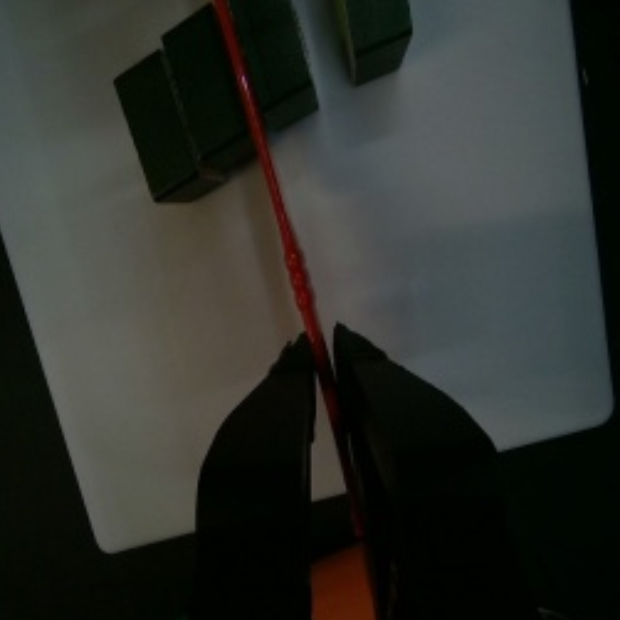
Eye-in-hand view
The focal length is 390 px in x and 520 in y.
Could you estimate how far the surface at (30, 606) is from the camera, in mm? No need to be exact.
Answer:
226 mm.
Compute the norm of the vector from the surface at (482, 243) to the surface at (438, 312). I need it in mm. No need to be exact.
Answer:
29 mm.
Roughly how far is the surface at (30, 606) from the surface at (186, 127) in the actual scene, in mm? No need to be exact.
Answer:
234 mm.
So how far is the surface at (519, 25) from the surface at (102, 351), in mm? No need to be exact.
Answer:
219 mm.
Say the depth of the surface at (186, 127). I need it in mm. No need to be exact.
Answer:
134 mm.
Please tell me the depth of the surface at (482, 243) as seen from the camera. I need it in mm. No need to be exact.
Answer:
168 mm.
